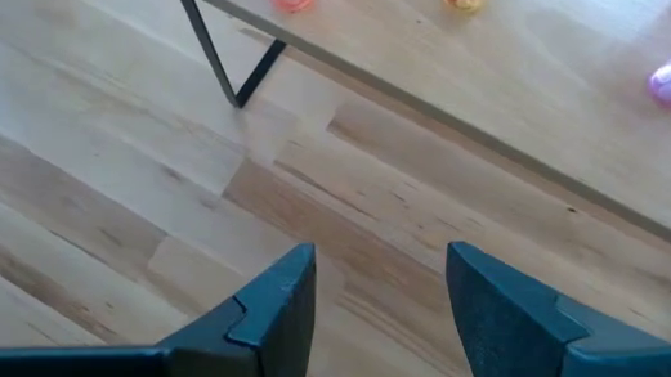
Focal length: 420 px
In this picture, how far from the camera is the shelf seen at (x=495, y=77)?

Roughly 7.9 inches.

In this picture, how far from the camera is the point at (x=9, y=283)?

Roughly 12.6 inches.

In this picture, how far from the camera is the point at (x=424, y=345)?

Roughly 12.2 inches.

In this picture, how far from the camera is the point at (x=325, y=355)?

Roughly 12.2 inches.

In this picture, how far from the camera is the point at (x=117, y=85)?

Roughly 14.4 inches.

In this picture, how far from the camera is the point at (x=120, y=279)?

Roughly 12.7 inches.

